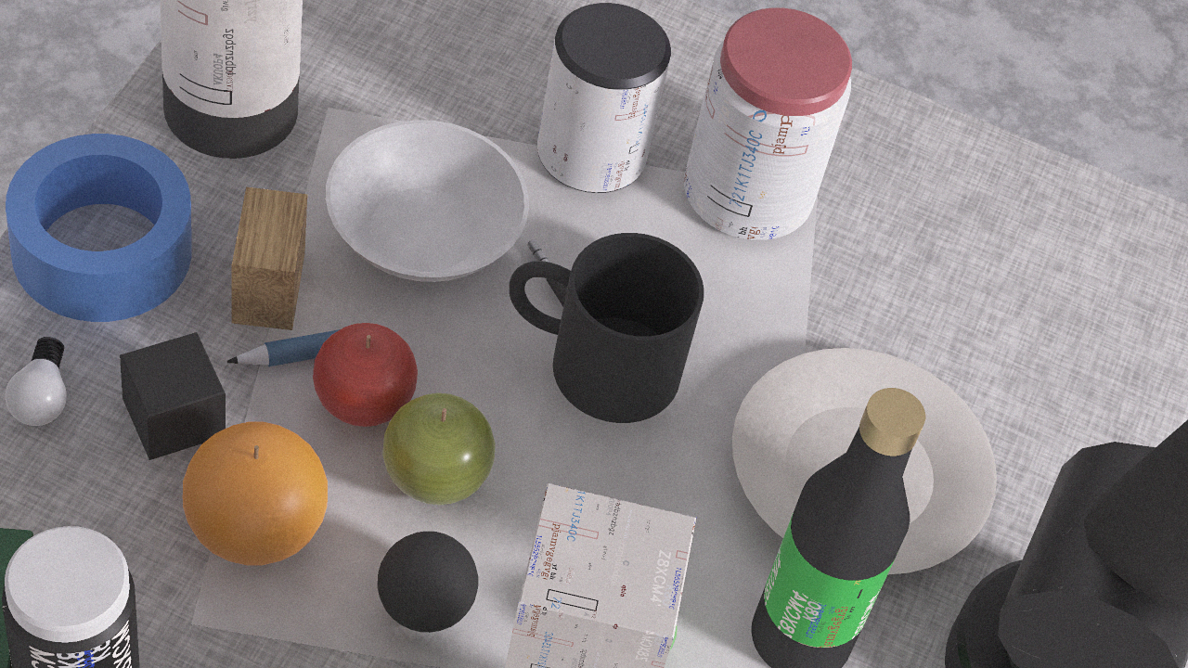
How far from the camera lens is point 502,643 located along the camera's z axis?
4.222ft

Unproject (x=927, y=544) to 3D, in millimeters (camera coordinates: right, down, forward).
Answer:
(199, 125, 1349)

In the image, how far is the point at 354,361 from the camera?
1.321 metres

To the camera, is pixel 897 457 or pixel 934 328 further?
pixel 934 328

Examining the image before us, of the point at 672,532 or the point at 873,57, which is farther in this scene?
the point at 873,57

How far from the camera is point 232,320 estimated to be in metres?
1.391

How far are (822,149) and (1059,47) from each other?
4.825 feet

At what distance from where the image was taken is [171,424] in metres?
1.307

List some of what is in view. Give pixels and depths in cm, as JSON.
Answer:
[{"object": "ball", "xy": [427, 582], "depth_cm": 124.3}, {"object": "jar", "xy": [70, 602], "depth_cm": 112.6}]

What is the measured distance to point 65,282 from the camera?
1352 millimetres

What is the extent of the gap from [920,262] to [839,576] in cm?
35.2

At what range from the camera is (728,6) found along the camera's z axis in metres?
2.779

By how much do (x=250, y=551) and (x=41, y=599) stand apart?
0.504 ft

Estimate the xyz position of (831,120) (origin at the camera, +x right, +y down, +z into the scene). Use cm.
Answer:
(14.7, -13.3, 140.3)

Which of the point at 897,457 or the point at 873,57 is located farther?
the point at 873,57

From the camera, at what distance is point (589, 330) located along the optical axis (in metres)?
1.328

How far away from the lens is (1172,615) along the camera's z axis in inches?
45.92

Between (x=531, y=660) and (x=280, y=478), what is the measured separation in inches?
8.83
